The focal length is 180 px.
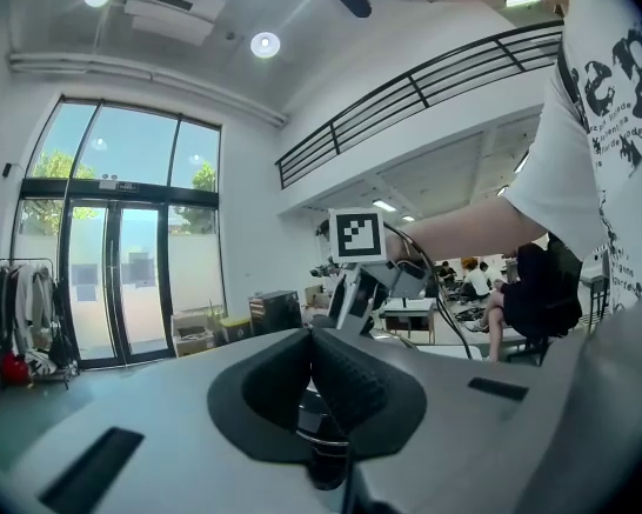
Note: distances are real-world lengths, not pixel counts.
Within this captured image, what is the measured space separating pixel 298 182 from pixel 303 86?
2.85 m

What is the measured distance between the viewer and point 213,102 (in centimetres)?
293.0

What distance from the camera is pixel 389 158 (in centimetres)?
253.1

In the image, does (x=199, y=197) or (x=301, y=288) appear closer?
(x=199, y=197)

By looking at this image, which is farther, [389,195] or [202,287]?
[389,195]

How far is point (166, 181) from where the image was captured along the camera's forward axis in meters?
2.56

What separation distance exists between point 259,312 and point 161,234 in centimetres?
224.5

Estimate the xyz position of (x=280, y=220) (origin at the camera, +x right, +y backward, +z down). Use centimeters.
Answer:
(-102.7, -435.5, -92.3)

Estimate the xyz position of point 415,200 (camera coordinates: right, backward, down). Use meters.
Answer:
(3.118, -5.299, -1.803)

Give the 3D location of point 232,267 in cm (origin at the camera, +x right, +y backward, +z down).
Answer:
(-177.8, -333.0, 23.2)

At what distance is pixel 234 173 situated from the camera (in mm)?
3519

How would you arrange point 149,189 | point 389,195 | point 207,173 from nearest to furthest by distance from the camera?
point 149,189 → point 207,173 → point 389,195

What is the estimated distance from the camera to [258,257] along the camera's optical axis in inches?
149.19

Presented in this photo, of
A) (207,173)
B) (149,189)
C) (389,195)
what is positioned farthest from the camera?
(389,195)

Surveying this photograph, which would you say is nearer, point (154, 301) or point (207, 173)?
point (154, 301)

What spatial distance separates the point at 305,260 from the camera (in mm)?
4806

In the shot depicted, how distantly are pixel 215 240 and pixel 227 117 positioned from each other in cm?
322.3

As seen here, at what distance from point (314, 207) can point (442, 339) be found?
4447mm

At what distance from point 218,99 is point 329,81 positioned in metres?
2.74

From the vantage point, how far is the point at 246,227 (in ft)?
11.96

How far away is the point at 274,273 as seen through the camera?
4049 millimetres

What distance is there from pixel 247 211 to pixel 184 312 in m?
2.44

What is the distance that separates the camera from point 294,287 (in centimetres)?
443.0
